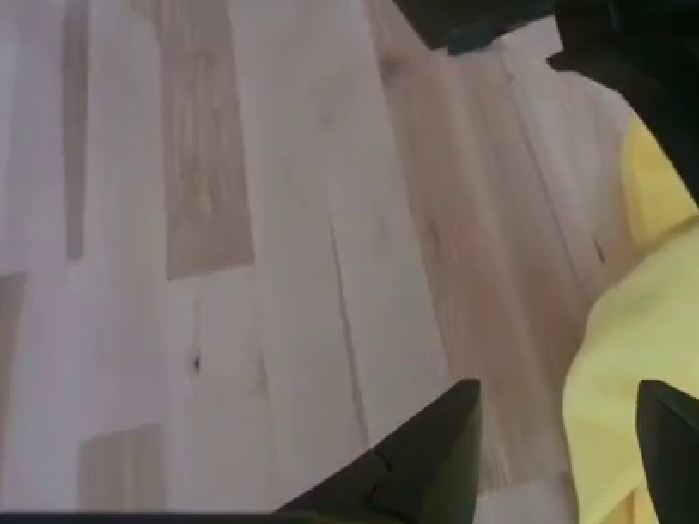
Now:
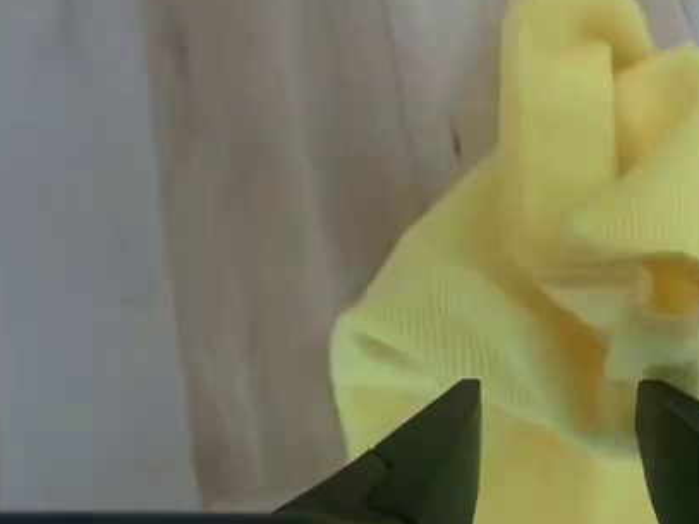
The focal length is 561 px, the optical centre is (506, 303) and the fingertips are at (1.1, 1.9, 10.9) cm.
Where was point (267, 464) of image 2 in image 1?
[512, 469]
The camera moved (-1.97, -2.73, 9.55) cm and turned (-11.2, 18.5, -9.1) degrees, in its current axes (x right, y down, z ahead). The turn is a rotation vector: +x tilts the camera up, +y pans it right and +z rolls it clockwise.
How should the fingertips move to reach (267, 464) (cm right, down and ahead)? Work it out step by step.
In image 1: (512, 469)
Lens distortion: small
Without the rotation = (512, 469) rotated by (11.2, -18.5, 9.1) degrees = (310, 344)
Disparity in y = 344 - 464 = -120 px
Pixels from centre = 344 - 303 = 41 px
Depth = (focal length * move down - pixels from centre * move ahead) / disparity = (561 * (-2.73) - 41 * 9.55) / (-120) = (-1531.53 - 391.55) / (-120) = -1923.08 / (-120) = 16.0 cm
Right of the camera = (x - centre x) * depth / focal length = (267 - 506) * 16.0 / 561 = -6.8 cm
Down from the camera = (y - centre y) * depth / focal length = (464 - 303) * 16.0 / 561 = 4.6 cm
From the fingertips = (right, down, depth) - fingertips = (-6.8, 4.6, 16.0) - (1.1, 1.9, 10.9) = (-7.9, 2.7, 5.1) cm
If I closed now, would that point be between the fingertips? no
